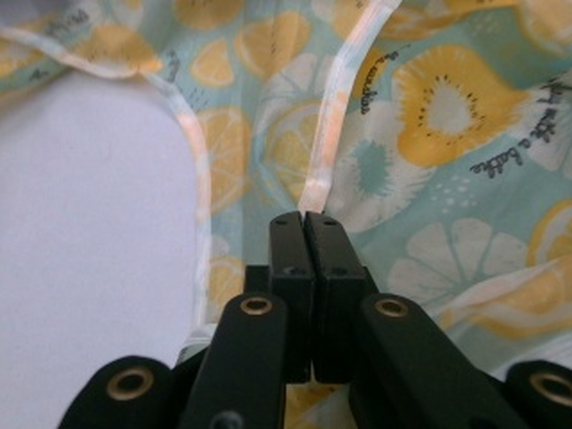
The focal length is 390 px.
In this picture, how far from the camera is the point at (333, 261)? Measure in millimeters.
~79 millimeters
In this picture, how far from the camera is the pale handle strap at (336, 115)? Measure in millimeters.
~127 millimeters
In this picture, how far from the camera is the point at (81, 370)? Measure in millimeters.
~126 millimeters
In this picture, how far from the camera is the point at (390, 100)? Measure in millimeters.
~142 millimeters
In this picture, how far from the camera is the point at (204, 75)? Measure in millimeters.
~171 millimeters
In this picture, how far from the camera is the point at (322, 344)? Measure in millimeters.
~77 millimeters
